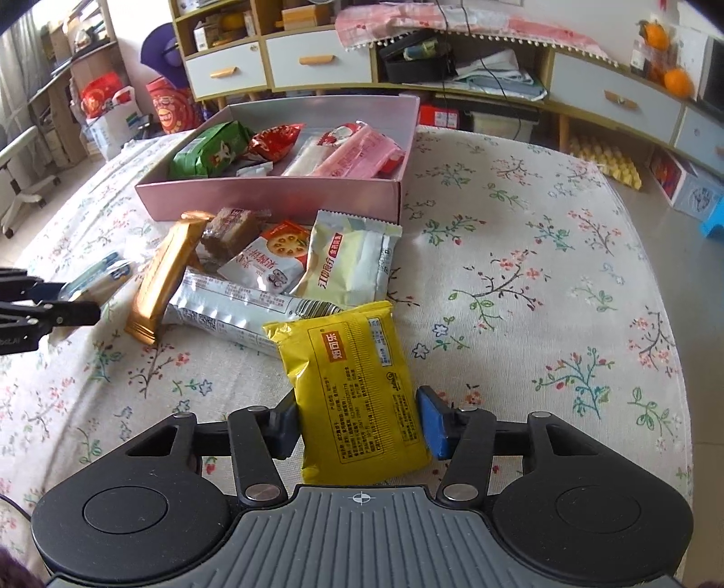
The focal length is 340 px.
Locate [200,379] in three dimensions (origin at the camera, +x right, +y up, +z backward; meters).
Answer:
(-0.098, -0.041, -0.185)

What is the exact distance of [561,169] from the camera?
303 millimetres

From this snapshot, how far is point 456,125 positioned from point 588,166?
768 mm

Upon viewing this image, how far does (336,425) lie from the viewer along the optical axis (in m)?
0.117

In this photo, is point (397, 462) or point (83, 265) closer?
point (397, 462)

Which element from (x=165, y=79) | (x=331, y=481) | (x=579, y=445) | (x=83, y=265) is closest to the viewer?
(x=579, y=445)

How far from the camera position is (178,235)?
214 mm

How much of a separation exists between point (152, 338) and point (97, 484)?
179 millimetres

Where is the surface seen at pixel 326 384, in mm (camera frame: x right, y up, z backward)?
(-14, -27, -122)

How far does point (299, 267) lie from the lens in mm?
224

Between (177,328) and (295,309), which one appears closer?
(295,309)

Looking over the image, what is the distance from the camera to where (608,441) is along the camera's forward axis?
5.44 inches

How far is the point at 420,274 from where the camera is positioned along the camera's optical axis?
0.729 feet

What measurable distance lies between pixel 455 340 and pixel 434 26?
3.247 feet

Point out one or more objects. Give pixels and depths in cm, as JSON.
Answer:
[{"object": "yellow packet", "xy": [358, 389], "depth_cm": 12.4}, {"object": "gold bar", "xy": [165, 281], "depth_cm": 20.3}, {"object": "pink box", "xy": [272, 199], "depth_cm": 24.6}, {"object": "long silver packet", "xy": [235, 312], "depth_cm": 18.0}, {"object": "cream packet", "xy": [349, 260], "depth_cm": 21.5}, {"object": "lotus-root packet", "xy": [272, 258], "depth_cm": 22.5}]

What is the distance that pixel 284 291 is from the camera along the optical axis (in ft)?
0.708

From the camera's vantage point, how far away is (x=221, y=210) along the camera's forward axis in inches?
10.12

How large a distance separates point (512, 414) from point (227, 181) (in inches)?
10.05
